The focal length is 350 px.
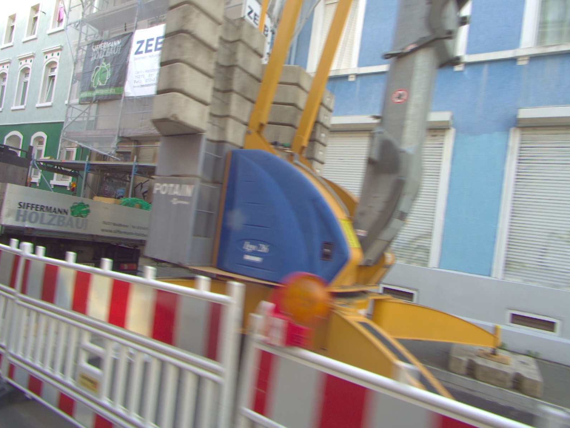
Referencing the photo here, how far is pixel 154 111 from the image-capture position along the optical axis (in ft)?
11.7

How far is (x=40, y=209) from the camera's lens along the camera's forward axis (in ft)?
15.7

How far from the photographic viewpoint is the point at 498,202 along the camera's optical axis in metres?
6.42

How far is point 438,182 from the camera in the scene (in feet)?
22.6

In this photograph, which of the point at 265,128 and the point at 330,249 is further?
the point at 265,128

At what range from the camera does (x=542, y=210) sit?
608 centimetres

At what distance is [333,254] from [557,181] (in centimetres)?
505

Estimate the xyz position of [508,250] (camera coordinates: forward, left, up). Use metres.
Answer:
(6.23, -3.90, -0.62)

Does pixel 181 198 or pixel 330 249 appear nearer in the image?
pixel 330 249

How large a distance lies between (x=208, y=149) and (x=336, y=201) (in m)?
1.59

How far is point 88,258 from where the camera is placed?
5615mm

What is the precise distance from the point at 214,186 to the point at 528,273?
5.50 metres

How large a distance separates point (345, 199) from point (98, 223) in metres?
3.86

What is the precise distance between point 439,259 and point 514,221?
4.53 ft

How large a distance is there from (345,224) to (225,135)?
1.73 m

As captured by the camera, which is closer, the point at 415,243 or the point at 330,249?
the point at 330,249

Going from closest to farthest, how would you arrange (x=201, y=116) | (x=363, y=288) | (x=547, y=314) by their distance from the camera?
(x=201, y=116)
(x=363, y=288)
(x=547, y=314)

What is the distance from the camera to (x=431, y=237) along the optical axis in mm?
6850

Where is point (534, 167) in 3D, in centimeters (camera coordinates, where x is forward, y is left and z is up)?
(619, -430, 78)

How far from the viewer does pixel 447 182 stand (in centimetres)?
685

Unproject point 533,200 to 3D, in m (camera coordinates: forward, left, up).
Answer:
(6.15, -4.27, 0.22)

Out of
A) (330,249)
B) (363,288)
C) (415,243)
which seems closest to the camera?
(330,249)

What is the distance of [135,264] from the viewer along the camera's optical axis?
6.45 meters
